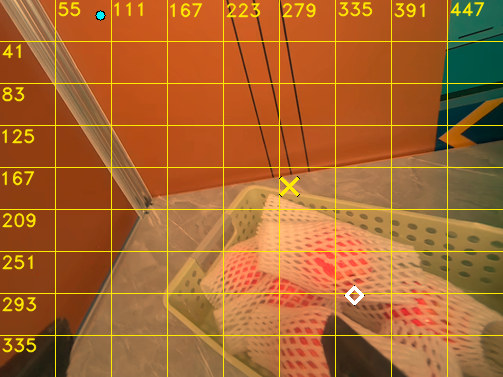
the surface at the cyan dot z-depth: 406 mm
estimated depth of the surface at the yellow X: 522 mm
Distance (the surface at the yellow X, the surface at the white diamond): 281 mm
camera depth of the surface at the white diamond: 258 mm
